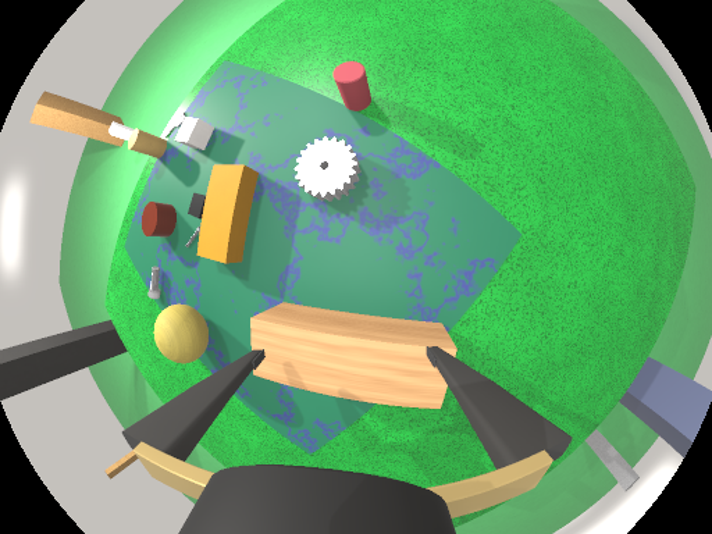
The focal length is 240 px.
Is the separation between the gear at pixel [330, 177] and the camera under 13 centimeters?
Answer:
no
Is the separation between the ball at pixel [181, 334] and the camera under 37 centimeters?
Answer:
yes
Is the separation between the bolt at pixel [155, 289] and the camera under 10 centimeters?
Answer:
no
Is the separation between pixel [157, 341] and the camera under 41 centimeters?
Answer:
yes
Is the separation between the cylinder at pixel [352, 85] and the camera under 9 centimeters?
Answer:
no
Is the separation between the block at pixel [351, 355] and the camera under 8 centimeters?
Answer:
no
